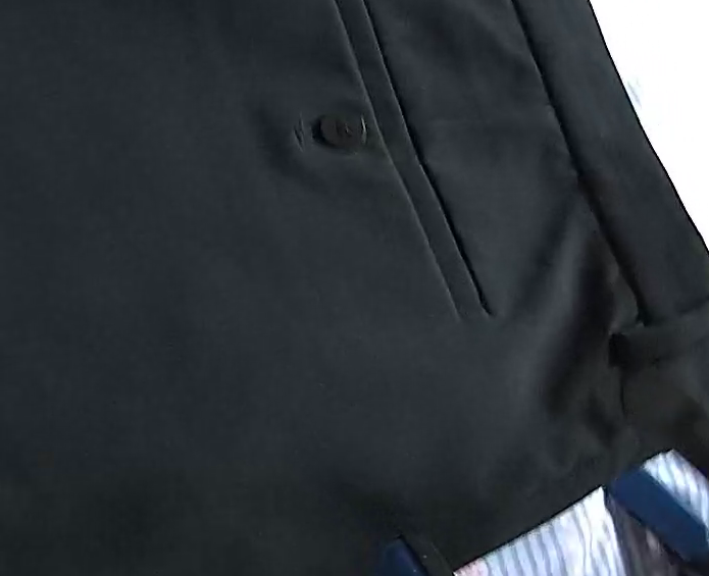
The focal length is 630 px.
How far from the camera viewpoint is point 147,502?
0.564 feet

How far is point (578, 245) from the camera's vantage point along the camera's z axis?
0.828 ft

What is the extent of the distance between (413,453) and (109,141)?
14.7cm

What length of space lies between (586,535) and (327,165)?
6.73 inches

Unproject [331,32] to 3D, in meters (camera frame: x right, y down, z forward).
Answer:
(-0.004, -0.101, 0.234)

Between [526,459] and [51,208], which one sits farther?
[526,459]

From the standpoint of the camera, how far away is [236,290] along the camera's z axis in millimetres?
197

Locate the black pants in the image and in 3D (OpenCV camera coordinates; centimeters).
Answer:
(143, 256), at (-6.7, -1.1, 19.2)

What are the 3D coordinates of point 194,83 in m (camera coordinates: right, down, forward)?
(-0.054, -0.075, 0.213)

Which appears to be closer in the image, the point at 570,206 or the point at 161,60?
the point at 161,60

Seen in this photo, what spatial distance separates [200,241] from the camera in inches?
7.82

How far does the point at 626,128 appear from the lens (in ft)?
0.913

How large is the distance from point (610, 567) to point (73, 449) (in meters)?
0.212

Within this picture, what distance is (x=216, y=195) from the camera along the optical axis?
0.671 ft

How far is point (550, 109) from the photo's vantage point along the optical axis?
266 millimetres

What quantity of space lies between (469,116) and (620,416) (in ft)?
0.431

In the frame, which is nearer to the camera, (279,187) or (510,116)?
(279,187)

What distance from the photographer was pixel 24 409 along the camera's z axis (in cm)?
16.8
